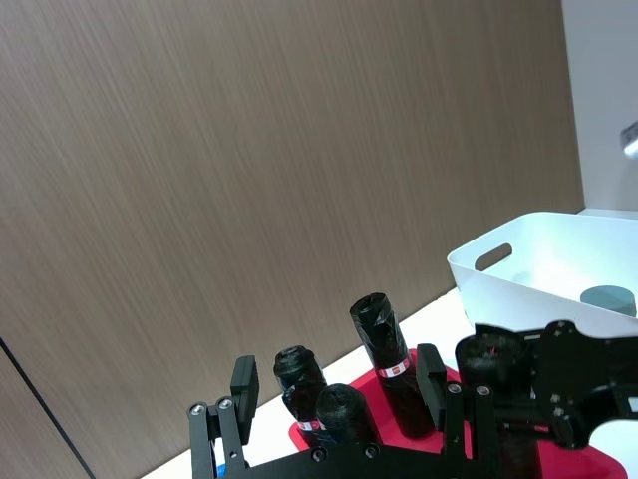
The distance between the lens and the white box at pixel column 528, row 263 is sixty-three centimetres.
Depth comparison of the spot at pixel column 31, row 343 and the spot at pixel column 570, row 353: the farther is the spot at pixel column 31, row 343.
Measured from the camera, the spot at pixel column 89, row 124 is forty-four centimetres away.
The distance from the camera to the spot at pixel column 246, row 128 comes out to fifty-one centimetres.
